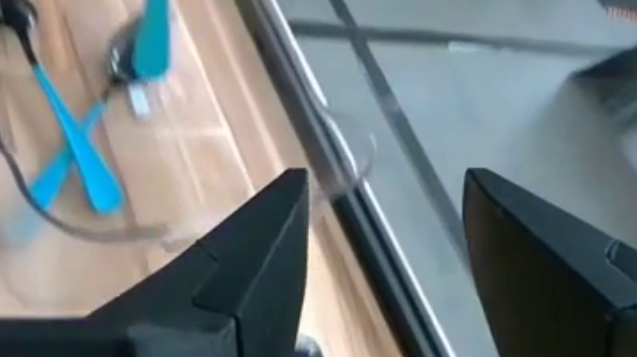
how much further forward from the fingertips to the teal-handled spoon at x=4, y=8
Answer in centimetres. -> The teal-handled spoon at x=4, y=8 is 24.1 centimetres ahead.
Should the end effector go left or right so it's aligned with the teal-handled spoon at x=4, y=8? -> That's left.
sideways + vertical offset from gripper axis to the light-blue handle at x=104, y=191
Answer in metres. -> Go 0.141 metres left and 0.102 metres down.
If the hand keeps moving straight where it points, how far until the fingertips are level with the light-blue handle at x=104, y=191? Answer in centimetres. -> About 18.0 centimetres along the axis.
